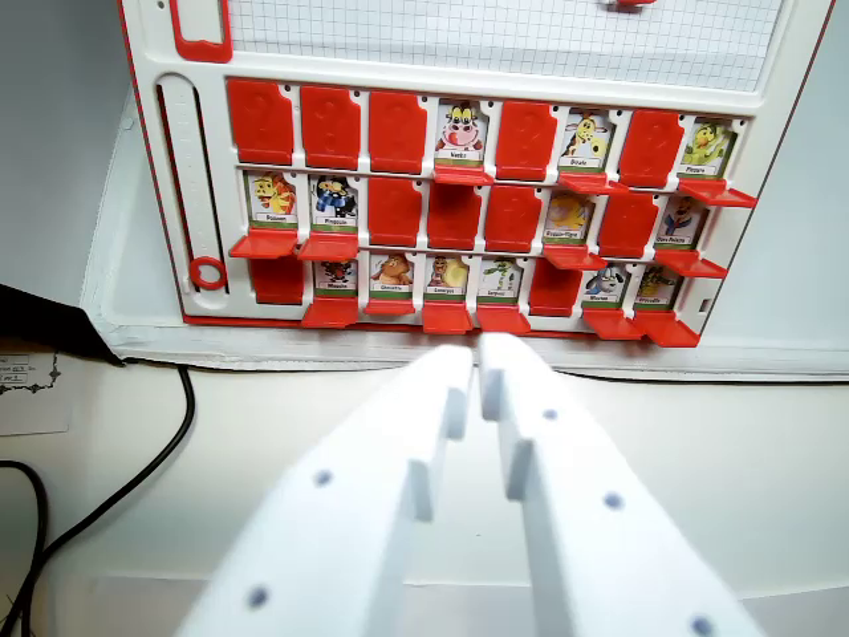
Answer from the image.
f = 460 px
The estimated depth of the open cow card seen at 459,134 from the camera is 23 centimeters.
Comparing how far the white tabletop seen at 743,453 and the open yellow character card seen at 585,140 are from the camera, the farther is the white tabletop.
